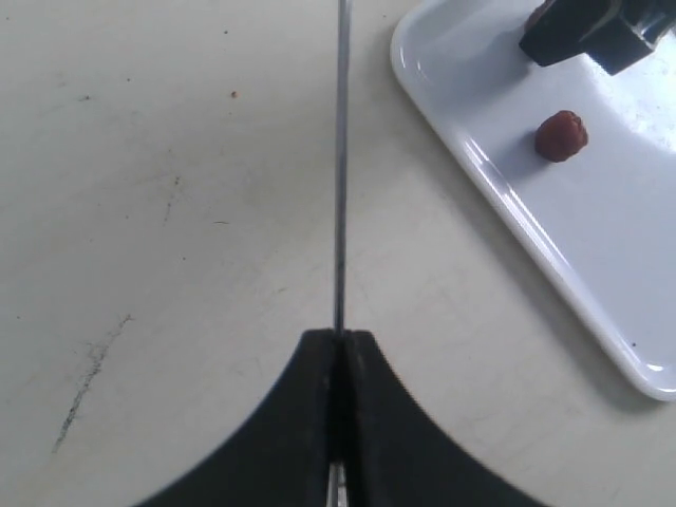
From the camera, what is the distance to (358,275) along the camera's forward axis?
27.2cm

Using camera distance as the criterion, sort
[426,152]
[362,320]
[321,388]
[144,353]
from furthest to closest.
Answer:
[426,152]
[362,320]
[144,353]
[321,388]

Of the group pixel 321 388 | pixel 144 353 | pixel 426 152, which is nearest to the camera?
pixel 321 388

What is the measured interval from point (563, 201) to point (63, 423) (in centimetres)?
27.9

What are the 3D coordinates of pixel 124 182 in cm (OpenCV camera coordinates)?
(-10.4, -2.3, 25.8)

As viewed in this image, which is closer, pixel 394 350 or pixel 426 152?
pixel 394 350

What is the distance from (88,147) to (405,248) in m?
0.168

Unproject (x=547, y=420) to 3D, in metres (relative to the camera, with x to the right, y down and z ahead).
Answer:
(0.112, 0.101, 0.278)

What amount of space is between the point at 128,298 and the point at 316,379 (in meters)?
0.184

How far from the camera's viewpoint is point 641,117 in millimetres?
317

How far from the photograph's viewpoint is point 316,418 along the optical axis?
0.079 m

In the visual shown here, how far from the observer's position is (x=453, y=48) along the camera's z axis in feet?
0.992

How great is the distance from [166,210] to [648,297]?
0.884 feet

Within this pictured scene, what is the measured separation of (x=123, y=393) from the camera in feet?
0.792

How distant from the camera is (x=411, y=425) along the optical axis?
79mm

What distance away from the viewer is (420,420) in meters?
0.080

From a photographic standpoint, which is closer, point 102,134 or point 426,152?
point 102,134

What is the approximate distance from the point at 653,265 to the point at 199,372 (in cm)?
25.8

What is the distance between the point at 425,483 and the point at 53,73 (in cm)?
27.1

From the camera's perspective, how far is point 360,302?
0.885 ft

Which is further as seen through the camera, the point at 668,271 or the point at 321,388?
the point at 668,271

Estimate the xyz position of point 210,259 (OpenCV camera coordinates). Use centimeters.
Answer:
(-6.2, 1.5, 25.9)

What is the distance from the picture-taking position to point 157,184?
10.26 inches
